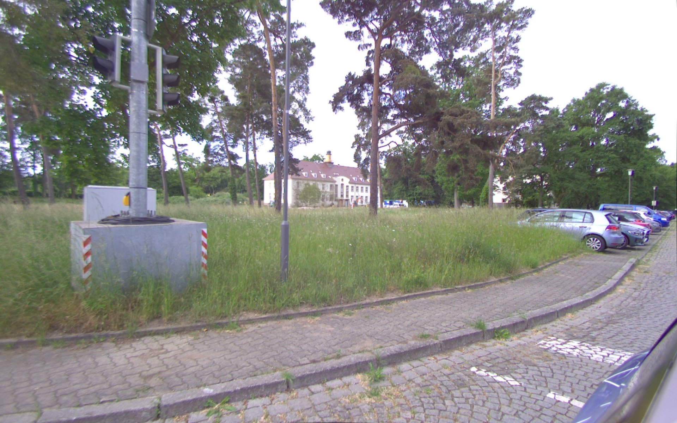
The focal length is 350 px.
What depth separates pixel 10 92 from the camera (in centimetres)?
642

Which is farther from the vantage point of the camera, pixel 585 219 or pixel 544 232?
pixel 585 219

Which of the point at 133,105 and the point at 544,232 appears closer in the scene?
the point at 133,105

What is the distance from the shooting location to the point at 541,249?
9.47 metres

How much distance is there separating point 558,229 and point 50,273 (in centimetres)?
1207

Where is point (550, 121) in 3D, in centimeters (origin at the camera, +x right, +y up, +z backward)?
(3369, 1295, -5449)

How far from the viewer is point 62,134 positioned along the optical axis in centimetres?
1415

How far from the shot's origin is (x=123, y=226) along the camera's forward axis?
4.20 metres

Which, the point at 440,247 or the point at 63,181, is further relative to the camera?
the point at 63,181

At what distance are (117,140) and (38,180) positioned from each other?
8129 cm

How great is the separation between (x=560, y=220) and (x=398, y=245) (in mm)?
7570

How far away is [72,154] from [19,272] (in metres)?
13.3

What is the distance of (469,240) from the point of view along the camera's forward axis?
7126 millimetres

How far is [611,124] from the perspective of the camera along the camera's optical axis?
6817 cm

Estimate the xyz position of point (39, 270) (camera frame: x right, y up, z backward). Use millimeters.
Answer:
(-3184, -659, -3787)

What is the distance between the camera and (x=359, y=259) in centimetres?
656

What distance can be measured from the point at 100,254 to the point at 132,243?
35 centimetres

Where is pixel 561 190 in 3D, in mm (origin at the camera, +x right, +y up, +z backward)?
(51237, 3618, -78697)

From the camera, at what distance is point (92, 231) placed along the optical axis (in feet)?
13.0

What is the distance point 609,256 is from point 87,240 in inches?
496

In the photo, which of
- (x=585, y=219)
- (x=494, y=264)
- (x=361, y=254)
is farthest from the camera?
(x=585, y=219)

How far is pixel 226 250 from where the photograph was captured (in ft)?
20.3

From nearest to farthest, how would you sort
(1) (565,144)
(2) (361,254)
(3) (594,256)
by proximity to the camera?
(2) (361,254) → (3) (594,256) → (1) (565,144)
